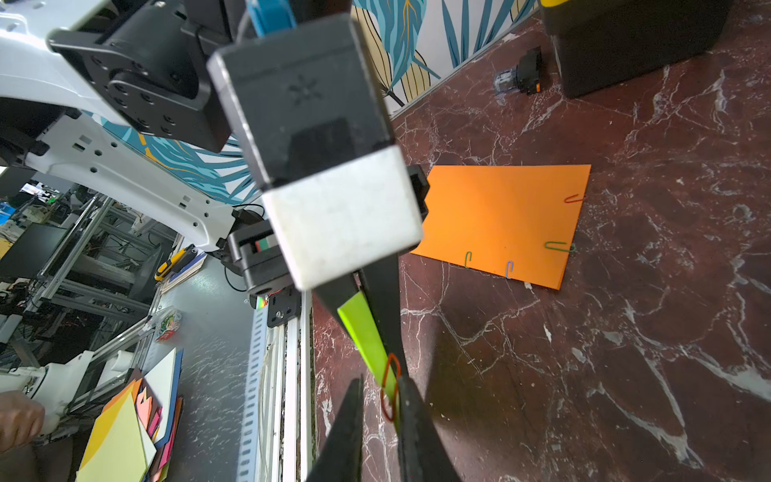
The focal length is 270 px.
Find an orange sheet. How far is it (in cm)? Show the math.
Position in the image: (501, 218)
Opposite edges: (488, 272), (510, 165)
Span in pixels = √((510 − 488)² + (272 − 165)²) = 109 px
True span ≈ 14.7 cm
Depth = focal length × true span ÷ span in pixels = 270 × 14.7 ÷ 109 = 36.4 cm
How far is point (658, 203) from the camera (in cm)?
26.7
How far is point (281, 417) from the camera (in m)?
0.39
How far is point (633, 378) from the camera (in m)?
0.22
